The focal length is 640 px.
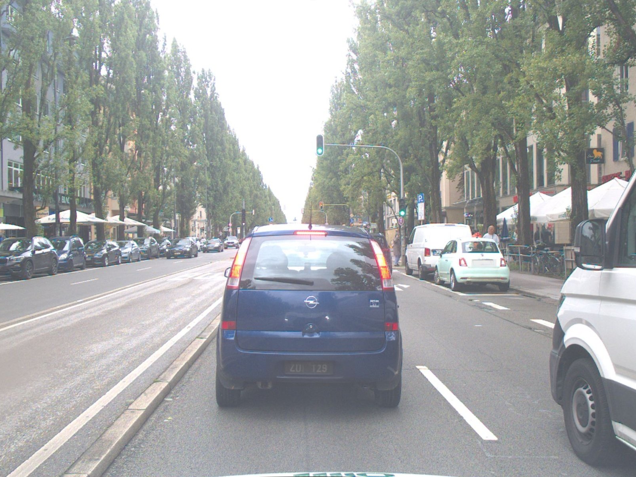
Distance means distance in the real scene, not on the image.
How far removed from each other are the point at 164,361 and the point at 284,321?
2.57m

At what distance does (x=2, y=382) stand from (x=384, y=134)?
157 feet

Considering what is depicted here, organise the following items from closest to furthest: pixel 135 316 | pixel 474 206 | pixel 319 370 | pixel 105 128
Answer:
pixel 319 370 → pixel 135 316 → pixel 105 128 → pixel 474 206

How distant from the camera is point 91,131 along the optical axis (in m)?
46.6

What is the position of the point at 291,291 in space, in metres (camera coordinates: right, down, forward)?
(-0.22, 0.42, 5.36)

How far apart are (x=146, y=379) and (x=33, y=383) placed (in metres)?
1.05

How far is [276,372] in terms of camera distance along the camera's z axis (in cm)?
522

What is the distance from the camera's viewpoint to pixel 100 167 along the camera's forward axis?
52.8m

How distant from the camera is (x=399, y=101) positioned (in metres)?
43.9

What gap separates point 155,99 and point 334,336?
6606cm

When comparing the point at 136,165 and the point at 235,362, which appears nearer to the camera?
the point at 235,362

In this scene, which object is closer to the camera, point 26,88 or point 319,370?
point 319,370

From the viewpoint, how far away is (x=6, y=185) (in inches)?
1900

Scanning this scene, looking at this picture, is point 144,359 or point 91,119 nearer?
point 144,359

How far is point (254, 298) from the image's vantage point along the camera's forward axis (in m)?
5.34

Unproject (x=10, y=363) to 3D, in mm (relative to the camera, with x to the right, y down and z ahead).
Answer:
(-3411, 1318, 7100)

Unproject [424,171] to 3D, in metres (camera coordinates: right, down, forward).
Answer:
(7.45, -4.50, 44.91)

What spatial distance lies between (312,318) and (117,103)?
53.0 meters

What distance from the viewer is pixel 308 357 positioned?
525 centimetres

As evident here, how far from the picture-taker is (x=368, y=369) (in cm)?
534

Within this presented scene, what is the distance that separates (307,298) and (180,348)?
3389mm

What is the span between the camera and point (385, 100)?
2052 inches

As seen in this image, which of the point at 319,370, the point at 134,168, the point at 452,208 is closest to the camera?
the point at 319,370
